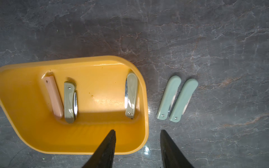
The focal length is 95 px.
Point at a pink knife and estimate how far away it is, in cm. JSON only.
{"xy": [54, 96], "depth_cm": 21.1}
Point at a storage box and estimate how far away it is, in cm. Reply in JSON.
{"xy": [102, 90], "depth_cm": 20.8}
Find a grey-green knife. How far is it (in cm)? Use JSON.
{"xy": [70, 101], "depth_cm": 21.3}
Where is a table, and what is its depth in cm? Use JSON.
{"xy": [203, 43], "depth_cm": 17.1}
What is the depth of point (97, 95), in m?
0.213
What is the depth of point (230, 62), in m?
0.177
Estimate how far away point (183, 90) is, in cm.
19.0
